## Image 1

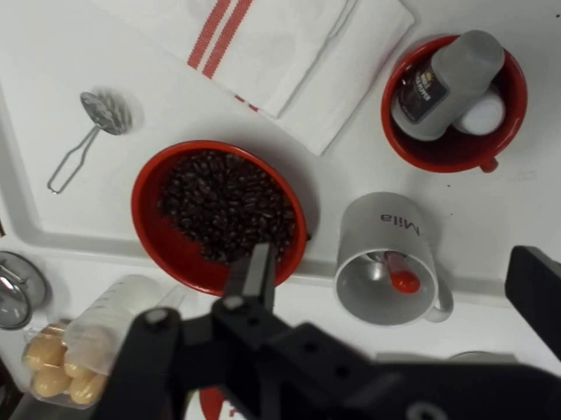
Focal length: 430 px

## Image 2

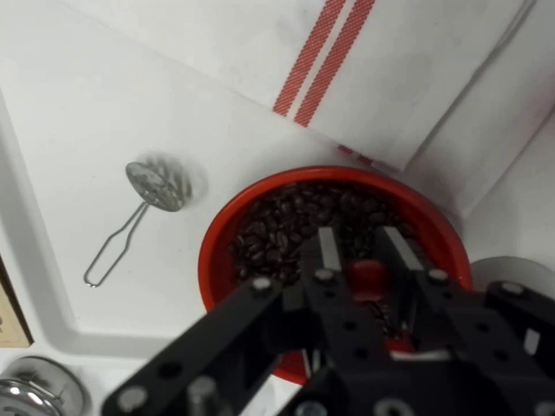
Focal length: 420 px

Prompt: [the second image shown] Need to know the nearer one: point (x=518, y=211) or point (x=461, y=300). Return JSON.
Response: {"value": "point (x=461, y=300)"}

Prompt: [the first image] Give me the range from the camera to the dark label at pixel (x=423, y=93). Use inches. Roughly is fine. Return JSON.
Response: {"value_in": 10}

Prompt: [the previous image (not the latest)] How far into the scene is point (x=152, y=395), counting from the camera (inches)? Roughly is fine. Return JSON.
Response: {"value_in": 3}

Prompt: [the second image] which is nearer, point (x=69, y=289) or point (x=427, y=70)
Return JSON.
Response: {"value": "point (x=427, y=70)"}

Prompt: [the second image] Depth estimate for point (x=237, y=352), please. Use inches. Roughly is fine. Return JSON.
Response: {"value_in": 4}

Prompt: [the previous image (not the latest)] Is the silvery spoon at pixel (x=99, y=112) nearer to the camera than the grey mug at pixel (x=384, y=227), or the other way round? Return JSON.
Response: {"value": "grey mug"}

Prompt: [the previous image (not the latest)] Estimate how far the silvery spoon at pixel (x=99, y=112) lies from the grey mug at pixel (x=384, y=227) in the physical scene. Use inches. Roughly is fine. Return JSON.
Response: {"value_in": 11}

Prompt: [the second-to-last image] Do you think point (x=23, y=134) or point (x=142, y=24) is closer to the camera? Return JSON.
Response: {"value": "point (x=142, y=24)"}

